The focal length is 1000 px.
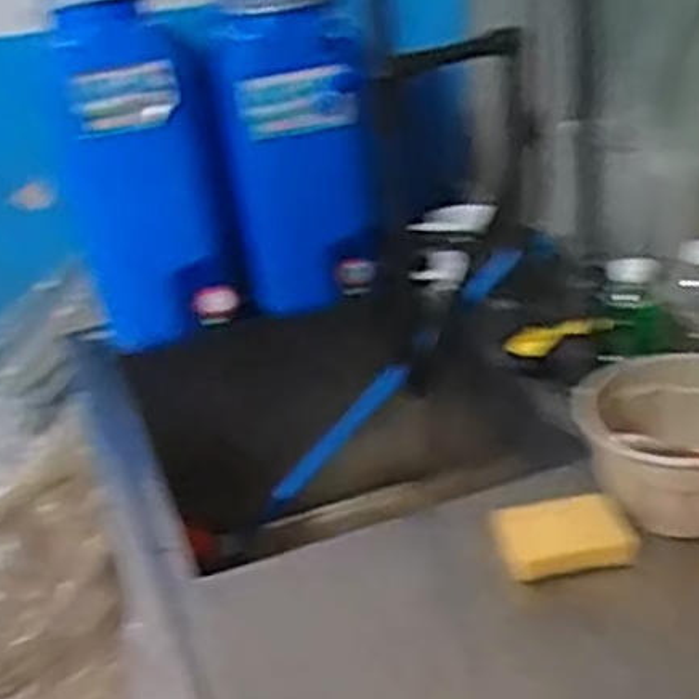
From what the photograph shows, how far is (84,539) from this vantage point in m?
1.488

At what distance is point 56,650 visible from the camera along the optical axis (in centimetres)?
155.1

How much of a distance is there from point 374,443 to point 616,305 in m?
0.601

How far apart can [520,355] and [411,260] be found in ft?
1.088

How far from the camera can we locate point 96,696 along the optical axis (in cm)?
162.6

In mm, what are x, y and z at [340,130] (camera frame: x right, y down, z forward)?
(-11, -266, 1249)

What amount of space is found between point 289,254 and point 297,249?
1.3 cm

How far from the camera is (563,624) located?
0.853 metres

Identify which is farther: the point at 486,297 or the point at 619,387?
the point at 486,297

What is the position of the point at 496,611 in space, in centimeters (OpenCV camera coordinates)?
(12.9, 23.1, 86.8)

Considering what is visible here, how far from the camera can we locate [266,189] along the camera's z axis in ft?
4.267

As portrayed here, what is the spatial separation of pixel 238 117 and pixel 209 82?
0.054 meters

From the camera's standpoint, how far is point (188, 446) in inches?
58.59

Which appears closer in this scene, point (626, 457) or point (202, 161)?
point (626, 457)

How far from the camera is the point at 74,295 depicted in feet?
5.147

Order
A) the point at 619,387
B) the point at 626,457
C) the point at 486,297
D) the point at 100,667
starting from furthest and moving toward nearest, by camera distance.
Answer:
1. the point at 100,667
2. the point at 486,297
3. the point at 619,387
4. the point at 626,457

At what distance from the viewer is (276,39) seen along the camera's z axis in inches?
48.02

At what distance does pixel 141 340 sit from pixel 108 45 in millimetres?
369

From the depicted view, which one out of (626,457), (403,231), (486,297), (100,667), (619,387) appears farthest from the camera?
(100,667)

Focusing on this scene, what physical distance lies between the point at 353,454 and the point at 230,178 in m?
0.456

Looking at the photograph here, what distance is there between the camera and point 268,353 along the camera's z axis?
4.922ft

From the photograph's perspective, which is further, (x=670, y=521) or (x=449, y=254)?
(x=449, y=254)

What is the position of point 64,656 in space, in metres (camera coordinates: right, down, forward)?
(-0.459, 0.495, 1.570)
